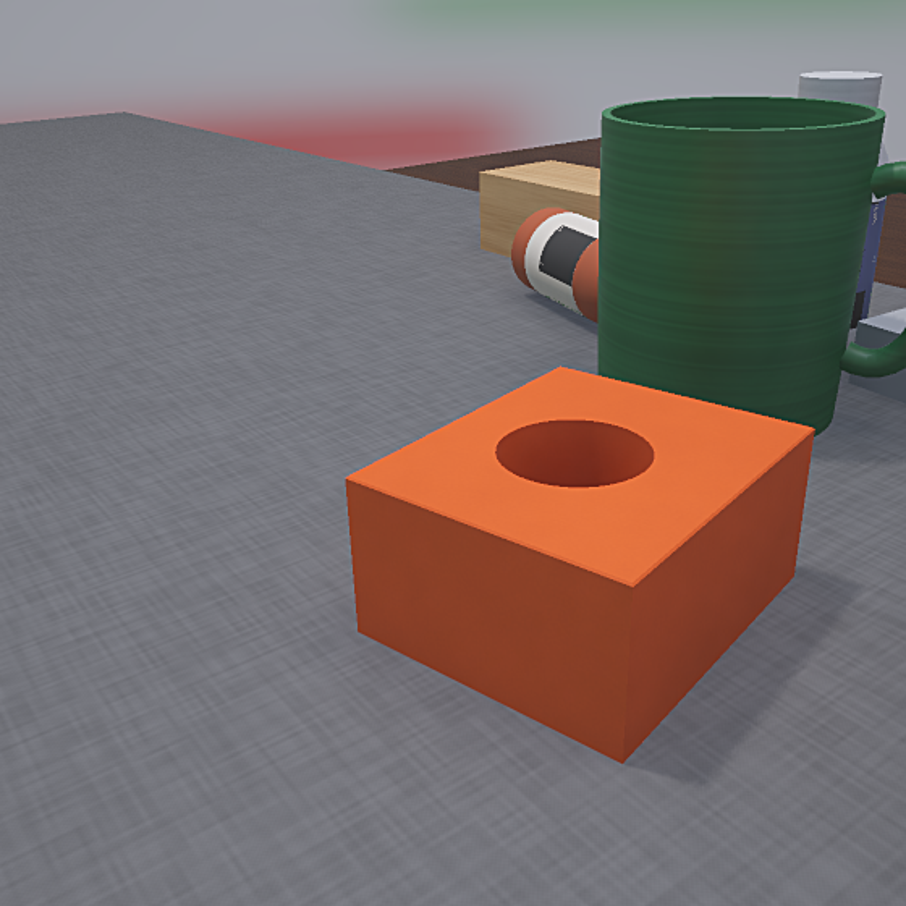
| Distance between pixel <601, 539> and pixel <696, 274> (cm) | 14 cm |
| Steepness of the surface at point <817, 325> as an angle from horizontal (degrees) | 88 deg |
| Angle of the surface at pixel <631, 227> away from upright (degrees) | 1 deg |
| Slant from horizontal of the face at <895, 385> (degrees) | 90 deg |
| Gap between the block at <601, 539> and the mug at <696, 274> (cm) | 5 cm |
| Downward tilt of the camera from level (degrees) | 25 deg |
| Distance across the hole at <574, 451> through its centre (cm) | 4 cm |
